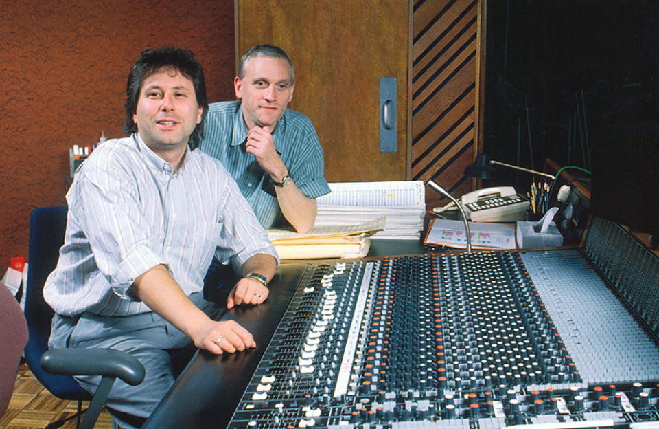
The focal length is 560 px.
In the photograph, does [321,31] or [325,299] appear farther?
[321,31]

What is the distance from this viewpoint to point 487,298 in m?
1.14

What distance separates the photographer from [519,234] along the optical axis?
1.67 metres

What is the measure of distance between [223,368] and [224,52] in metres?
3.34

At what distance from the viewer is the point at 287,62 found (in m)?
2.02

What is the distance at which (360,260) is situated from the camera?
1.49 m

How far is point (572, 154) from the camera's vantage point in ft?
6.86

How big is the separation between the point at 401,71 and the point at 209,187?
190 centimetres

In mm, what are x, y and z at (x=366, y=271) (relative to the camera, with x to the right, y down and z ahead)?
(91, 140, 1368)

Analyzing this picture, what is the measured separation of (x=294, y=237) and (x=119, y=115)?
8.90 feet

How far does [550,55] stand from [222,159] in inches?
54.5

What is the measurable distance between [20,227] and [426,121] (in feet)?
9.46

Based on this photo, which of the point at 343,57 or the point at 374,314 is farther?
the point at 343,57

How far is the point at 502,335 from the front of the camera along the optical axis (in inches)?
37.3

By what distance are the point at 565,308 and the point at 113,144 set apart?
1155 mm

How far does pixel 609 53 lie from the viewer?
1658 mm

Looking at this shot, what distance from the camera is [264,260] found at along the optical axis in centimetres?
148

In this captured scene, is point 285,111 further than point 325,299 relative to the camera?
Yes

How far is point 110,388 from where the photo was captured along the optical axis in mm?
1133

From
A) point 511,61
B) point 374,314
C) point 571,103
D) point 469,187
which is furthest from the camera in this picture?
point 469,187

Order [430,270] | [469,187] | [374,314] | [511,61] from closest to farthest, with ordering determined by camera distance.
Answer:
[374,314] → [430,270] → [511,61] → [469,187]

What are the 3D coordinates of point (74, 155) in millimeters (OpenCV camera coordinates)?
(-1644, -383, 3623)

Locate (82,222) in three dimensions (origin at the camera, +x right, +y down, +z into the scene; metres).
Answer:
(-0.60, 0.02, 1.38)
